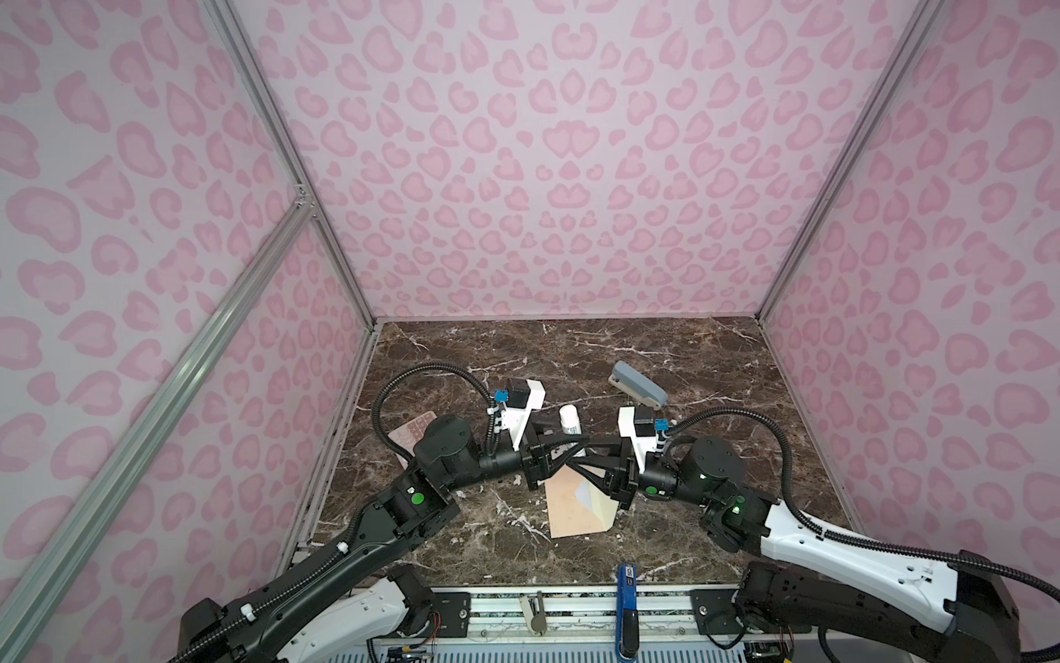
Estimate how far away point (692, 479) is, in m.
0.536
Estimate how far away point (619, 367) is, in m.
1.036
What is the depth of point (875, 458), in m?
0.875
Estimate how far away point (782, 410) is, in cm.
102.7
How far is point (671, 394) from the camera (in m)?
1.057
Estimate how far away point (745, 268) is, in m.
1.146
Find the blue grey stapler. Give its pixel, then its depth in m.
(624, 377), 1.032 m
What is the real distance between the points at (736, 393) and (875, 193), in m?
0.517
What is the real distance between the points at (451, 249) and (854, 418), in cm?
104.5
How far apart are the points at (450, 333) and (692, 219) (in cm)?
72.2
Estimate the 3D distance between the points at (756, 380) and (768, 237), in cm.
37.3
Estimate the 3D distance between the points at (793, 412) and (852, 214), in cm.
47.1
